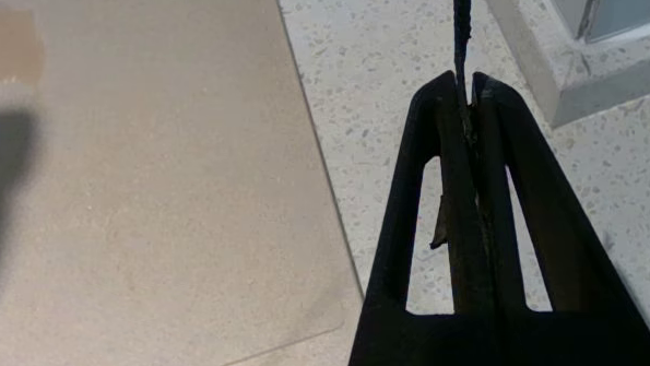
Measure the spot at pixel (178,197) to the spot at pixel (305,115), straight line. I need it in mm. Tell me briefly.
It's about 74 millimetres.
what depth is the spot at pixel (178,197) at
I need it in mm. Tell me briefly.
It's 356 millimetres away.
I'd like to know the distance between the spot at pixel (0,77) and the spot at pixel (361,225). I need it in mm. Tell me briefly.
I'd say 218 millimetres.
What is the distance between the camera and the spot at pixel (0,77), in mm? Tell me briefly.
About 402 millimetres.
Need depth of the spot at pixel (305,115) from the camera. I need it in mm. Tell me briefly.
368 millimetres or so.
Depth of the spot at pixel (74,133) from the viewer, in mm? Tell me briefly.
The depth is 379 millimetres.
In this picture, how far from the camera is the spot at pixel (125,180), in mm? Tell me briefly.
Around 364 millimetres.
